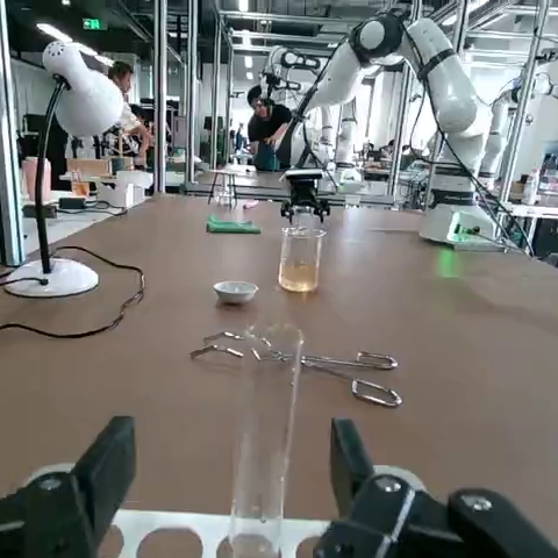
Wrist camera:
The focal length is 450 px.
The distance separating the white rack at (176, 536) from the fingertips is 5 centimeters.
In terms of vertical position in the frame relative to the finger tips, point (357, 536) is further down.
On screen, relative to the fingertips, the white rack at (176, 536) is lower.
